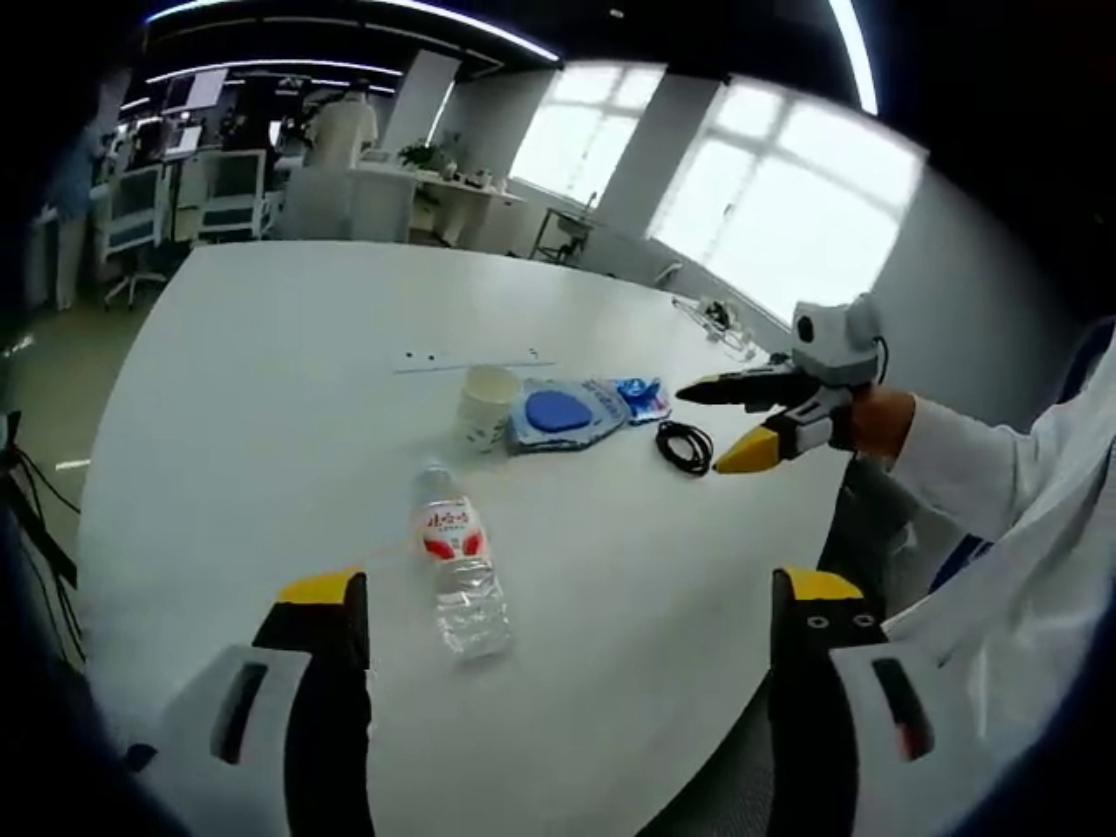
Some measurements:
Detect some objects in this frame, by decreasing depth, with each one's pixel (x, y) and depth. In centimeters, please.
1. green potted plant: [419, 154], 256.0 cm
2. office chair: [381, 204], 90.3 cm
3. office chair: [316, 204], 74.9 cm
4. black coiled cable: [668, 433], 60.7 cm
5. blue wet wipes pack: [550, 414], 50.6 cm
6. white paper cup: [487, 398], 37.6 cm
7. clear plastic bottle: [471, 614], 22.8 cm

